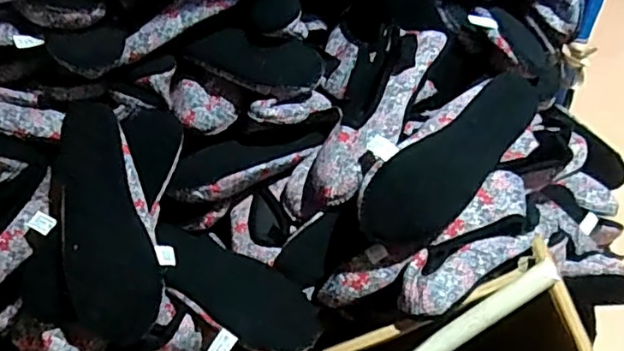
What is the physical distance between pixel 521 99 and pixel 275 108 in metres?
0.286

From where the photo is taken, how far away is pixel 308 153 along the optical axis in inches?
29.41

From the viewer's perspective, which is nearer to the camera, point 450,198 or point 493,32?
point 450,198

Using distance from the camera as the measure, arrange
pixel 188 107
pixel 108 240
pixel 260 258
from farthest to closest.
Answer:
pixel 188 107 → pixel 260 258 → pixel 108 240

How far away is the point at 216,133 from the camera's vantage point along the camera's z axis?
0.755 m

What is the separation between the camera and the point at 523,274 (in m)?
0.611

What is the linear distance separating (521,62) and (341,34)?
0.239 m

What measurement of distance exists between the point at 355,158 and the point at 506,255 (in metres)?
0.192

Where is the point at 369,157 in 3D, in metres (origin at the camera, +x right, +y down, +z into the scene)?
(0.064, -0.019, 0.651)

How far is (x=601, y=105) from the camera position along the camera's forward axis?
123.8cm

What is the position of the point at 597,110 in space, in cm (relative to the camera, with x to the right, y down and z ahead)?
(59.5, -13.4, 123.1)

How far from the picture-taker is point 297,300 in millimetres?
638

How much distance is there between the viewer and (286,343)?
61.0 centimetres

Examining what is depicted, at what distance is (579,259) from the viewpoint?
768mm

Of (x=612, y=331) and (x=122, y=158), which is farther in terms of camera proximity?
(x=612, y=331)

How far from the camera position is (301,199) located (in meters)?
0.707

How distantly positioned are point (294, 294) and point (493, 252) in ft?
0.713

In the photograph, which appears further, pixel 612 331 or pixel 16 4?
pixel 612 331

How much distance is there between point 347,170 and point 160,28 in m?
0.317

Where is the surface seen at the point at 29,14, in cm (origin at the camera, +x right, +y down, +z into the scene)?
(-34.9, -19.9, 71.5)

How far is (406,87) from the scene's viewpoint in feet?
2.274

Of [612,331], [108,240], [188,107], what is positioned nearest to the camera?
[108,240]

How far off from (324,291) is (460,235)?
16.3 cm
